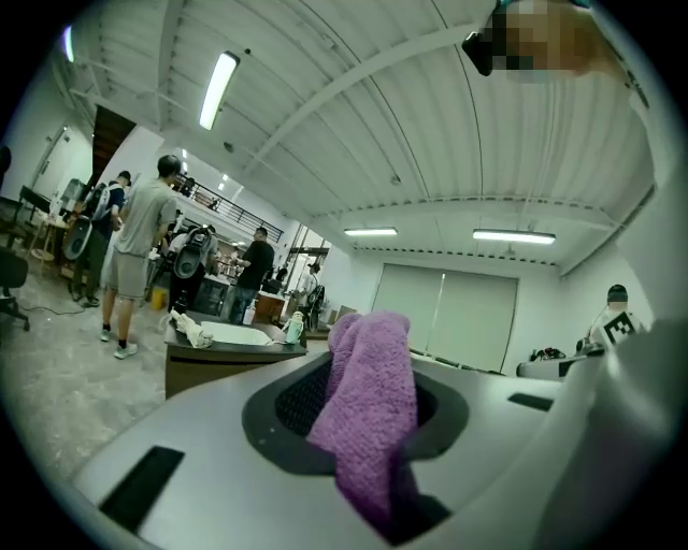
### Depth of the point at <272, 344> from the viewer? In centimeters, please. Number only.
90.0

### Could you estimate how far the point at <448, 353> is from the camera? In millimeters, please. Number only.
3022

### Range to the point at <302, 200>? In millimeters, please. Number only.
3270

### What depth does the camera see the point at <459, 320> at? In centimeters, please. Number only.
312.1

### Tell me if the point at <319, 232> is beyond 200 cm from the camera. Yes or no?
yes

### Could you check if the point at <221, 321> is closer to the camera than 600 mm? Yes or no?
no

